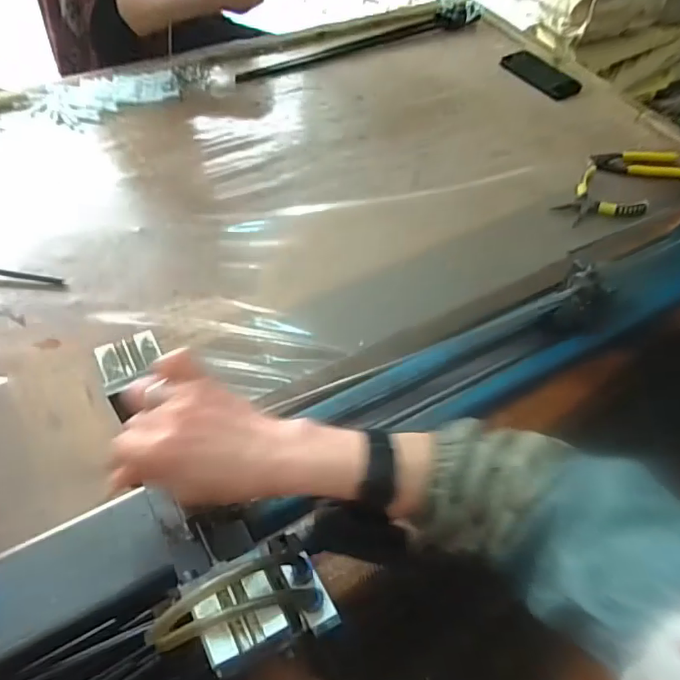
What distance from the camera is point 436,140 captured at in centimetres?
97.4

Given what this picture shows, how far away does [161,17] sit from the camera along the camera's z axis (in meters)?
1.000

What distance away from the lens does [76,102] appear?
3.056 ft

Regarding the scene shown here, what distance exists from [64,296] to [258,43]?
71.3 cm

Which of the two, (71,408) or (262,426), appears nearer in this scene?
(262,426)

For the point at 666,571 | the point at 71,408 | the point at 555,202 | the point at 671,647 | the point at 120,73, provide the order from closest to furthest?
the point at 671,647, the point at 666,571, the point at 71,408, the point at 555,202, the point at 120,73

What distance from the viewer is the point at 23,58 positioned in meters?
1.997

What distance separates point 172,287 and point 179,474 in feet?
1.423

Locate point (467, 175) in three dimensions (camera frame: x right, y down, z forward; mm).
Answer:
(219, -279, 923)

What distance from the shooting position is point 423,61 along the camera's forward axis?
3.709 feet

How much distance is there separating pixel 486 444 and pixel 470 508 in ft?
0.147

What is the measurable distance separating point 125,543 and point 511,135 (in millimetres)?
914

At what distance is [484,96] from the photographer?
1.063 metres

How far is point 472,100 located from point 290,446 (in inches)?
36.75

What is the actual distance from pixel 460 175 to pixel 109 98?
0.615 metres

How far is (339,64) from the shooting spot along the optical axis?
3.618 ft

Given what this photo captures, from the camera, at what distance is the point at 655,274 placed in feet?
2.026

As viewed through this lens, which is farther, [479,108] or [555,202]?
[479,108]

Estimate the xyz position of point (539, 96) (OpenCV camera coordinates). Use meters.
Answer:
(0.388, -0.470, 1.056)

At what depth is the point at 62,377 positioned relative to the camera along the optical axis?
60.9 cm

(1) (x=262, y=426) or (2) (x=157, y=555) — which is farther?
(2) (x=157, y=555)

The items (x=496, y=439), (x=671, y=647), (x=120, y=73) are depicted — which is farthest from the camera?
(x=120, y=73)

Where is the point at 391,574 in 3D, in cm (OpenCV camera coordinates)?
(4.4, 20.0, 43.7)
